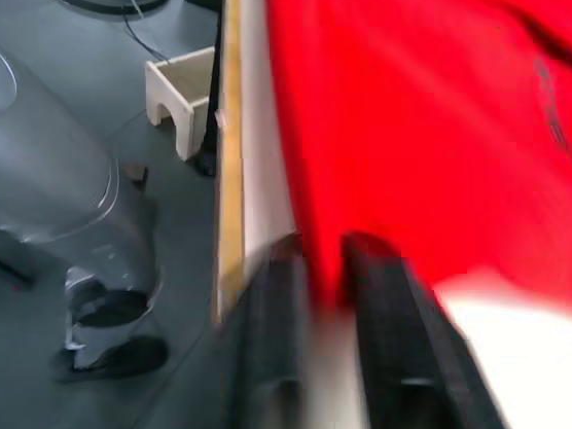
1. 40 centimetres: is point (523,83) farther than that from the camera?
no
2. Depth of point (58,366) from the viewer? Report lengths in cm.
71.9
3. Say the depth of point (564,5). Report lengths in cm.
19.9
